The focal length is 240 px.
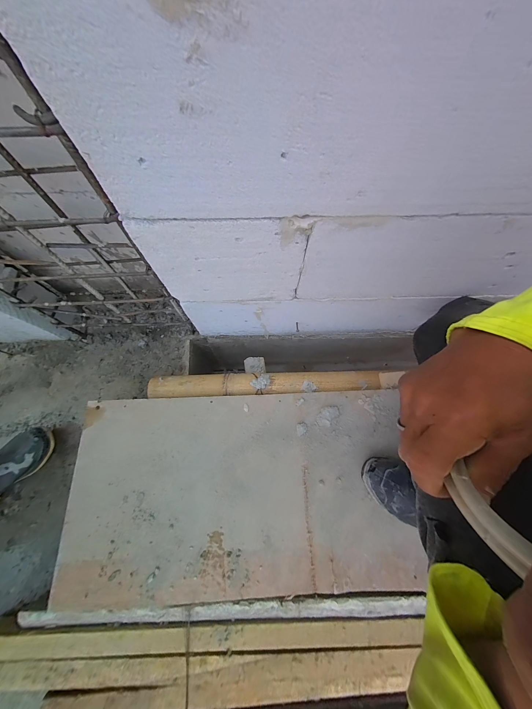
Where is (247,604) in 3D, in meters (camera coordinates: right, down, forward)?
(-0.035, 0.477, 0.455)

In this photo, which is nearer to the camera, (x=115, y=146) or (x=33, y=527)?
(x=115, y=146)

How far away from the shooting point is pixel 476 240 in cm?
34.9

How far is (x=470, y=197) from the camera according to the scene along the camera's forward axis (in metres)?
0.277

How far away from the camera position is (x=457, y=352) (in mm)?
181

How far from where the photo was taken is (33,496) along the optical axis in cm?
56.8

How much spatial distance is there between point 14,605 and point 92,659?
0.721 feet

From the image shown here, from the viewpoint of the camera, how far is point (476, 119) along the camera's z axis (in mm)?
206

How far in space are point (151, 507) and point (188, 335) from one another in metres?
0.419

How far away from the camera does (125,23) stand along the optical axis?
151 mm

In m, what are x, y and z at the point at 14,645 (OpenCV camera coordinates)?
(-0.447, 0.516, 0.422)

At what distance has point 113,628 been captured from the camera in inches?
17.54

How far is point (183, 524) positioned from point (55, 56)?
626mm

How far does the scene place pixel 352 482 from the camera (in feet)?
1.676

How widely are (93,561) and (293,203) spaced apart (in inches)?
27.12

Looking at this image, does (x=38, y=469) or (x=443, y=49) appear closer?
(x=443, y=49)

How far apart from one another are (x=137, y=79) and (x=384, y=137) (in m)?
0.207

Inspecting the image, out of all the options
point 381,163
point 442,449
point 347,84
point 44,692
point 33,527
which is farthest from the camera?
point 33,527

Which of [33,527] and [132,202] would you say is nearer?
[132,202]

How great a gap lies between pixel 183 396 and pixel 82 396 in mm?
303

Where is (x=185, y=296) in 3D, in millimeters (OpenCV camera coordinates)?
(-158, -113, 467)

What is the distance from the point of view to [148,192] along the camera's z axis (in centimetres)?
25.9

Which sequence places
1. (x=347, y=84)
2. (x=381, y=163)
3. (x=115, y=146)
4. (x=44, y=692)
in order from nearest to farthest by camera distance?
(x=347, y=84)
(x=115, y=146)
(x=381, y=163)
(x=44, y=692)
